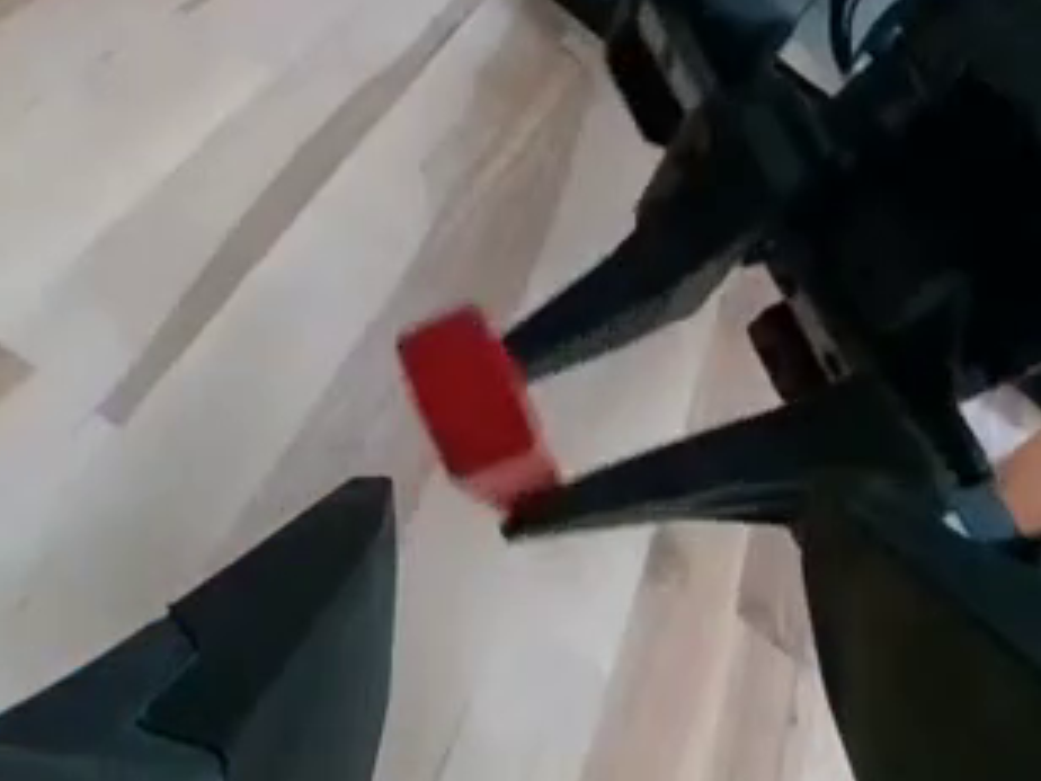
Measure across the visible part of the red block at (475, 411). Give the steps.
True span ~ 1.5 cm
Endpoints: (431, 431), (524, 390)
Apparent span = sqrt((524 - 431)**2 + (431 - 390)**2) = 102 px
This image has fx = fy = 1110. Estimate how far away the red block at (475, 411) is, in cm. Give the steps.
Depth = focal length * true span / apparent span = 1110 * 1.5 / 102 = 16.3 cm
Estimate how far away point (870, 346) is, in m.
0.225
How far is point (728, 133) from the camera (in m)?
0.220
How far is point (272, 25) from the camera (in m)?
0.456
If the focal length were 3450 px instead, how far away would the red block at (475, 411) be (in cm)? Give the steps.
Depth = focal length * true span / apparent span = 3450 * 1.5 / 102 = 50.7 cm
